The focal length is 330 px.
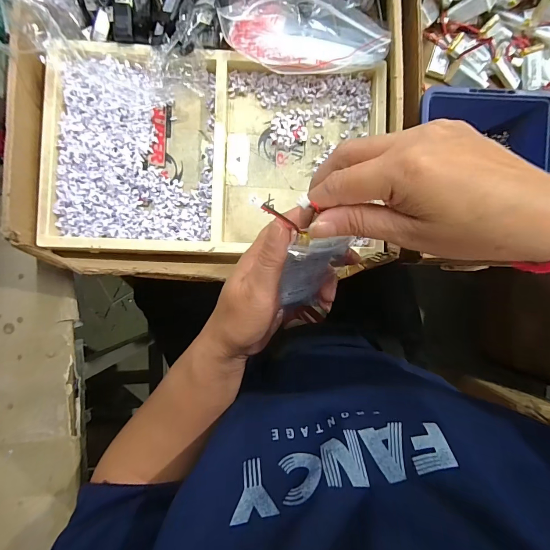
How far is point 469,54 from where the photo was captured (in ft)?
1.104

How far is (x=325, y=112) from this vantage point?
1.105 feet

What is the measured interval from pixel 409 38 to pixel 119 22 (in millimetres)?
272

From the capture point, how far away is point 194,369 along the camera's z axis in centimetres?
24.9

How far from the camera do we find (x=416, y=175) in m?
0.156

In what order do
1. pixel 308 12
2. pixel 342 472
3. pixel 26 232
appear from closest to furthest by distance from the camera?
pixel 342 472 < pixel 26 232 < pixel 308 12

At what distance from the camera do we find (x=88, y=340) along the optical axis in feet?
3.339

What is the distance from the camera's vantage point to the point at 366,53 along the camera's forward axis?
0.300 metres

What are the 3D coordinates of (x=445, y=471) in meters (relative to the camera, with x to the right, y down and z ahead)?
(0.098, 0.113, 0.188)

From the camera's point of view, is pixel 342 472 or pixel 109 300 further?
pixel 109 300

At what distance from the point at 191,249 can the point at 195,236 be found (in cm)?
2.0

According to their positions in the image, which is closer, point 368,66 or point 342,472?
point 342,472

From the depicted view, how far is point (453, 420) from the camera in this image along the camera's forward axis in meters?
0.229

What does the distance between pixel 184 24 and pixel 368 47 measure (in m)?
0.165

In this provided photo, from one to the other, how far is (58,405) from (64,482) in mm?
76

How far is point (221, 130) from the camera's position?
1.028ft

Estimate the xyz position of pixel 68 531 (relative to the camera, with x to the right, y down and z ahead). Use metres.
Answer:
(-0.151, 0.188, 0.240)

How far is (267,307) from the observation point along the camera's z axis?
8.99 inches

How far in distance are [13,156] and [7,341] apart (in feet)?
0.595

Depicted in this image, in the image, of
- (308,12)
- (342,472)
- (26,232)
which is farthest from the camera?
(308,12)

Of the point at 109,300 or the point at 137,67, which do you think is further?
the point at 109,300

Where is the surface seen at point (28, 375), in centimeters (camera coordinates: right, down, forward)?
(-24.7, 10.0, 32.8)
